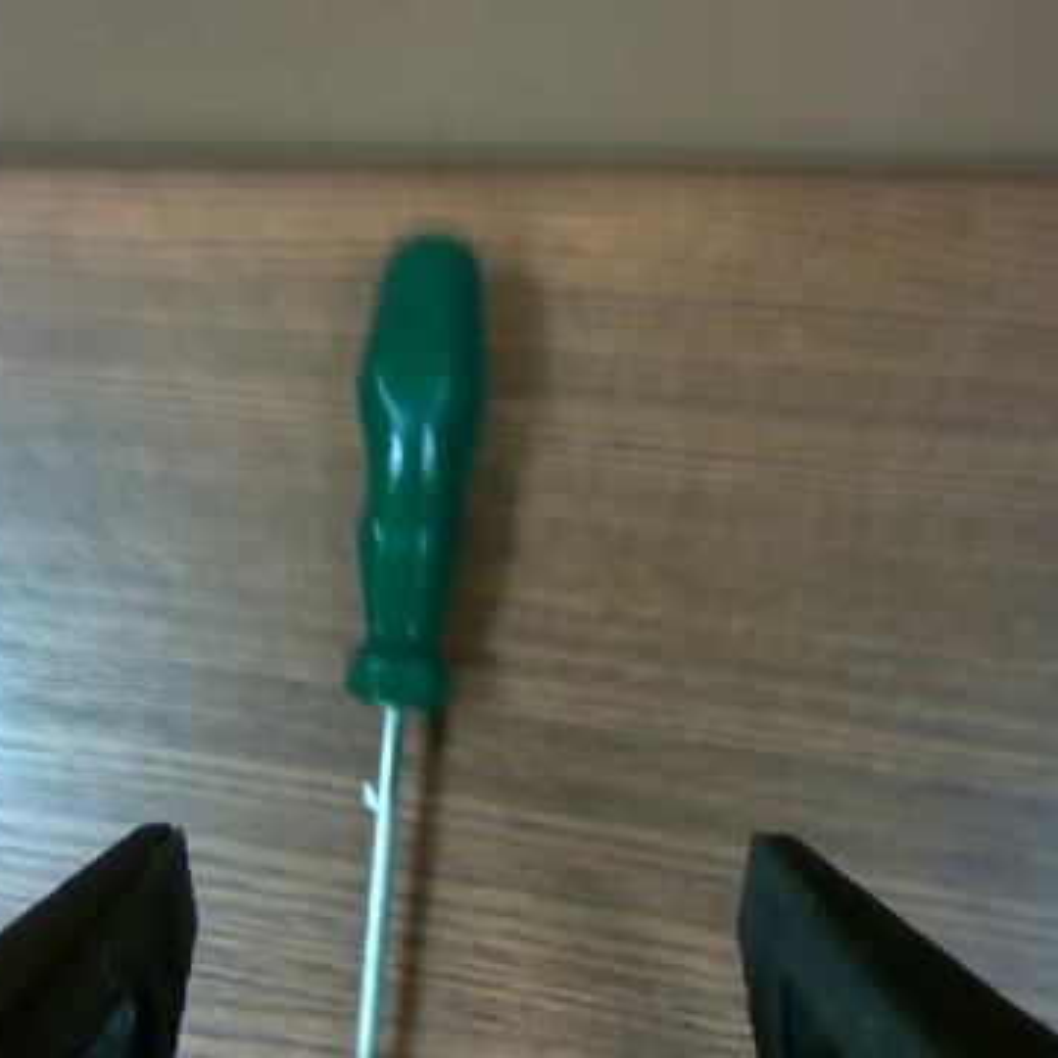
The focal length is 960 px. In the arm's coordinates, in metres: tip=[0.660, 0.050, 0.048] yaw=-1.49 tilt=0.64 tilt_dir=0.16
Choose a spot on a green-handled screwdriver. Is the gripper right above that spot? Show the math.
Green-handled screwdriver: at (424, 371)
Where the gripper would land: (485, 821)
Gap right in the image ≈ -0.009 m
Gap up in the image ≈ 0.068 m
Image right, in the arm's axes = (cos(yaw), sin(yaw)) = (cos(-1.49), sin(-1.49)) = (0.081, -0.997)
Image up, in the arm's axes = (-sin(yaw), cos(yaw)) = (0.997, 0.081)
Move = gap right * image right + gap up * image up = -0.009 * (0.081, -0.997) + 0.068 * (0.997, 0.081) = (0.067, 0.014) m
Target = tip + move = (0.660, 0.050) + (0.067, 0.014) = (0.727, 0.064) m
Length of the move = sqrt(0.067^2 + 0.014^2) = 0.068 m
Lined up (within 0.02 m)? 0.068 >= 0.02, so no
